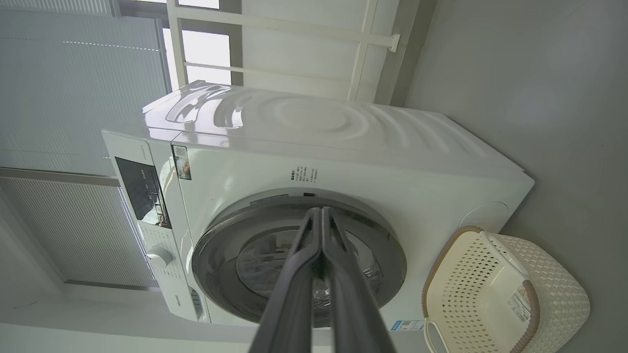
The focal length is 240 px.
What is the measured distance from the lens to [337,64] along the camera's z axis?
111.7 cm

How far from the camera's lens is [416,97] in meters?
1.009

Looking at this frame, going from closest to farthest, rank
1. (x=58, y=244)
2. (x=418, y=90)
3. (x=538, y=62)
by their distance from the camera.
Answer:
(x=538, y=62) < (x=418, y=90) < (x=58, y=244)

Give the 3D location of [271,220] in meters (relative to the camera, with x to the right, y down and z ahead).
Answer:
(-0.078, 0.086, 0.443)

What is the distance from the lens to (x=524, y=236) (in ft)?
1.570

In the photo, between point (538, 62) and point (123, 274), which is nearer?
point (538, 62)

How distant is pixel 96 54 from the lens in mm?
1094

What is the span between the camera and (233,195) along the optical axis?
45.4 cm

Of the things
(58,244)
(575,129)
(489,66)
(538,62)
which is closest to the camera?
(575,129)

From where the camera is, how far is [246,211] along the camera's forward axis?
0.426 meters

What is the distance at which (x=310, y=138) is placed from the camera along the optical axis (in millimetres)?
479

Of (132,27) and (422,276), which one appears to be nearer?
(422,276)

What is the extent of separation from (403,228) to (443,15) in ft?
2.793

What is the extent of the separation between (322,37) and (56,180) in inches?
71.02

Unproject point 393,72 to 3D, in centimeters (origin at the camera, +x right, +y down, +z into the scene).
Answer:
(35.9, -46.0, 107.1)

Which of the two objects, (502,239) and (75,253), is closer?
(502,239)

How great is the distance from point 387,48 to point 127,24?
46.66 inches

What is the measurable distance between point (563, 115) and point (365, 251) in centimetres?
45.4

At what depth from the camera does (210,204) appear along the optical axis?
1.523 feet

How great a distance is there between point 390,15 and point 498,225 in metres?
1.005

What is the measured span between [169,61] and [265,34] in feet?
1.614

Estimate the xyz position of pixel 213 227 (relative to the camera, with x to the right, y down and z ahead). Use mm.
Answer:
(-188, 99, 447)

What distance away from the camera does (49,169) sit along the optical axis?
4.637 feet
